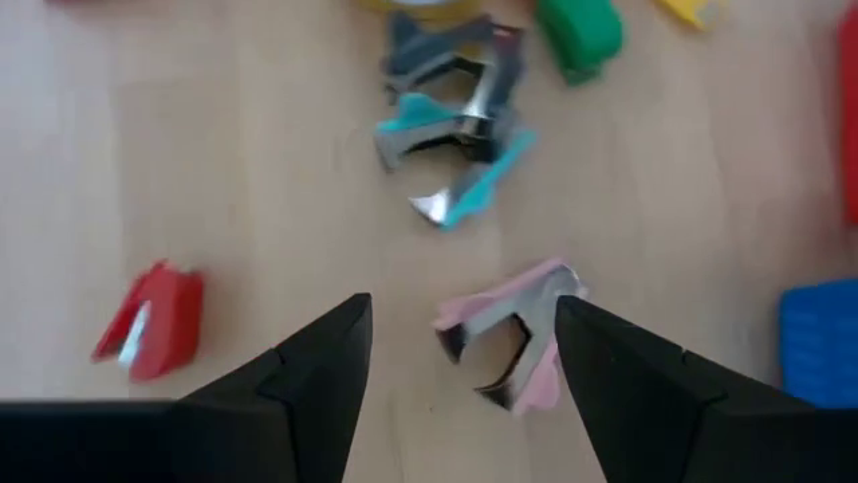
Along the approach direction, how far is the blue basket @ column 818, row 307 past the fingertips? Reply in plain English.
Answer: Approximately 3.8 cm.
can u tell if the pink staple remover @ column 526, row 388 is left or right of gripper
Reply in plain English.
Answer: Hmm, right.
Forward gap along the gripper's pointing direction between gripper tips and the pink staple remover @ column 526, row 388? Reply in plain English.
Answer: Close to 3.7 cm.
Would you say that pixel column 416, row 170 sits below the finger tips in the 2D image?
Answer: No.
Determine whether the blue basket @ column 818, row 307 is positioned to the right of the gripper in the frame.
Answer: yes
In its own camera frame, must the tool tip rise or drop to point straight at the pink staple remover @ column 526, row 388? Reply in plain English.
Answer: Move the hand down.
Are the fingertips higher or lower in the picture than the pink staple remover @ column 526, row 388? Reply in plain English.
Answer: In the picture, the fingertips appear higher than the pink staple remover @ column 526, row 388.
